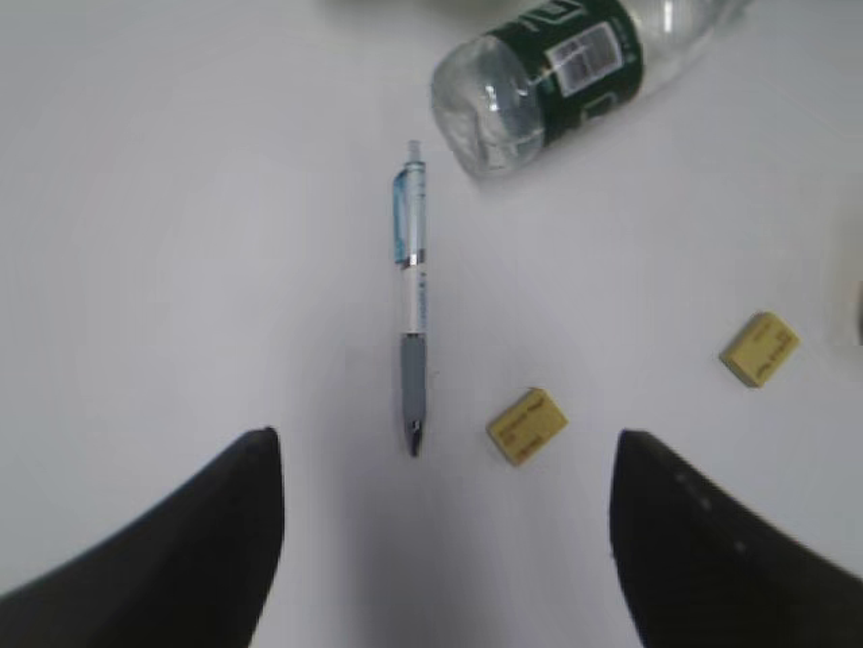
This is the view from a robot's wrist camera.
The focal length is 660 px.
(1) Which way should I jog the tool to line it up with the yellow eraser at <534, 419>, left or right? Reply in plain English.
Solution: The answer is right.
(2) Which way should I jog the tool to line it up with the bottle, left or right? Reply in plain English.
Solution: The answer is right.
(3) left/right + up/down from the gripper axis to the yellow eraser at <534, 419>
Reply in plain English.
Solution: The gripper should go 4.4 cm right and 8.9 cm down.
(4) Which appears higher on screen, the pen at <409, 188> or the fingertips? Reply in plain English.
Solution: The pen at <409, 188> is higher in the camera image.
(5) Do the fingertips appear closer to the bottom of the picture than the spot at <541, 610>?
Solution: No.
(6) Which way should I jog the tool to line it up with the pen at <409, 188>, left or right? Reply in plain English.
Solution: The answer is left.
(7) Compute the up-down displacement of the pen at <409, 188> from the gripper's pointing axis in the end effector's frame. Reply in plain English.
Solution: Around 0.8 cm up, I think.
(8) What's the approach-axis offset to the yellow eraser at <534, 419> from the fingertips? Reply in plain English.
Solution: 16.4 cm in the pointing direction.
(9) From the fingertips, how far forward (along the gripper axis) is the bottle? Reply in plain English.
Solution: About 19.0 cm.
